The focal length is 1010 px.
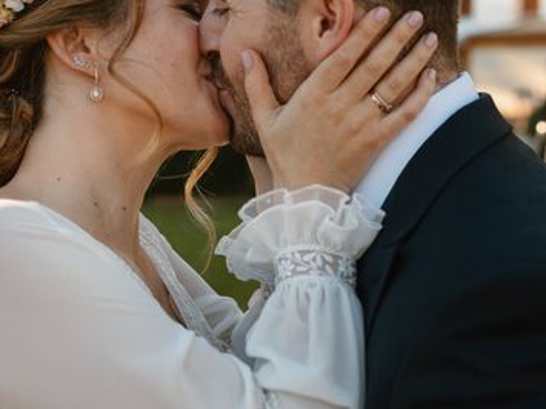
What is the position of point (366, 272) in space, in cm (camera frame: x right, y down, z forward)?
(18, 13, 189)

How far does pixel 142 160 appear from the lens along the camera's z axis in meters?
2.45

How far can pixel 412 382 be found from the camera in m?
1.58

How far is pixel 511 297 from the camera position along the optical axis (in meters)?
1.53

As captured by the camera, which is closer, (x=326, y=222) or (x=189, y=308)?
(x=326, y=222)

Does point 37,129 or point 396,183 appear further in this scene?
point 37,129

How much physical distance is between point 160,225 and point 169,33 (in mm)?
13539

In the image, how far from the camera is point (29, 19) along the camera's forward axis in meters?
2.31

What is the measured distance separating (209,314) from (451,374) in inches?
52.8

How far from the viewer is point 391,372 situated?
1660 mm

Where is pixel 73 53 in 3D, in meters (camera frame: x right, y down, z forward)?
(-0.46, -0.35, 2.33)

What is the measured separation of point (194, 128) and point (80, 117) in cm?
27

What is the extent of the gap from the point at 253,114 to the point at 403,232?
0.46 metres

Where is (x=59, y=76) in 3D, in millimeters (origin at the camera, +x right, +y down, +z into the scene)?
(-500, -301, 2369)

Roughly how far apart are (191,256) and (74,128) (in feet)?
31.9

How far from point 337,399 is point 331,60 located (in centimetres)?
64

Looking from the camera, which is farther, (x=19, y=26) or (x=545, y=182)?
(x=19, y=26)

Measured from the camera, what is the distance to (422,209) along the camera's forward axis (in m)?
1.81

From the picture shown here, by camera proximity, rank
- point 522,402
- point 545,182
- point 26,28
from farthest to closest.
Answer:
point 26,28 > point 545,182 > point 522,402

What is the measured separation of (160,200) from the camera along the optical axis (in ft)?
65.0

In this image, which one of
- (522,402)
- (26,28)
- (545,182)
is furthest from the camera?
(26,28)

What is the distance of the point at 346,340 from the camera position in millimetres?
1809

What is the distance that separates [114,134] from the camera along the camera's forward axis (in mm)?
2373
